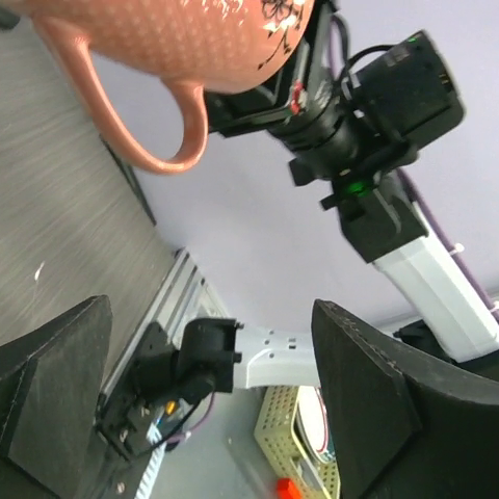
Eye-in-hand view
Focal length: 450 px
<question>remaining end effector advance to the cup at x=209, y=44?</question>
<answer>About 8.4 centimeters</answer>
<question>How far ahead of the fingertips is the handle, measured along the gripper's pointing direction?</question>
<answer>About 6.4 centimeters</answer>
<question>State the lateral offset of the handle with respect to the gripper tips.</question>
<answer>Left: 4.6 centimeters</answer>
